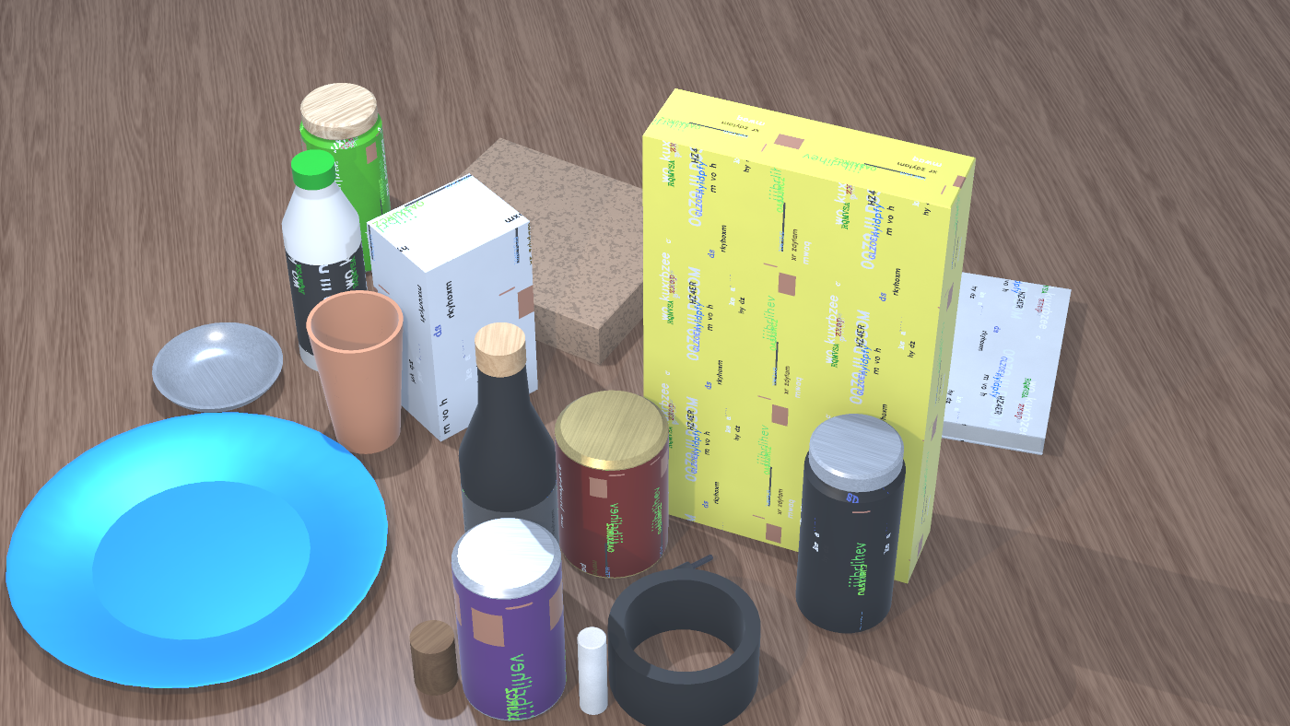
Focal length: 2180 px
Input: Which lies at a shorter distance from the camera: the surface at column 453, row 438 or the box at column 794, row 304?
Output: The box at column 794, row 304
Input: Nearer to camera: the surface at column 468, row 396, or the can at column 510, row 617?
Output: The can at column 510, row 617
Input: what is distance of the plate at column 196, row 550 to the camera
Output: 1.47 m
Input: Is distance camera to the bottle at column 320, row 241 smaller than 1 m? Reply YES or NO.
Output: NO
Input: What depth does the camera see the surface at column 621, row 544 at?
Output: 1.43 m
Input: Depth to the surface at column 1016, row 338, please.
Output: 1.61 m
